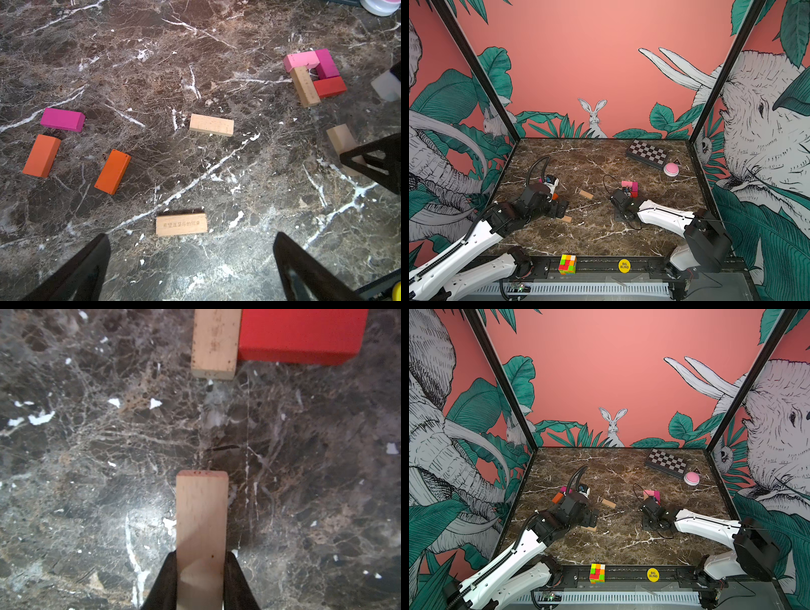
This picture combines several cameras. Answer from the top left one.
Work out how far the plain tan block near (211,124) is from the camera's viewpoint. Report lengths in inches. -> 11.4 inches.
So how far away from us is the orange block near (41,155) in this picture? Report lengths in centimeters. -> 24.6 centimeters.
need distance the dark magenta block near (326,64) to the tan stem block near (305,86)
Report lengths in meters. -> 0.070 meters.
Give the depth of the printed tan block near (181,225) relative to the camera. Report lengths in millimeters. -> 247 millimeters.
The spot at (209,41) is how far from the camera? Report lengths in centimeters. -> 34.7 centimeters.
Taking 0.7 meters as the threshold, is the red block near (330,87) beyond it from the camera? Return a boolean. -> False
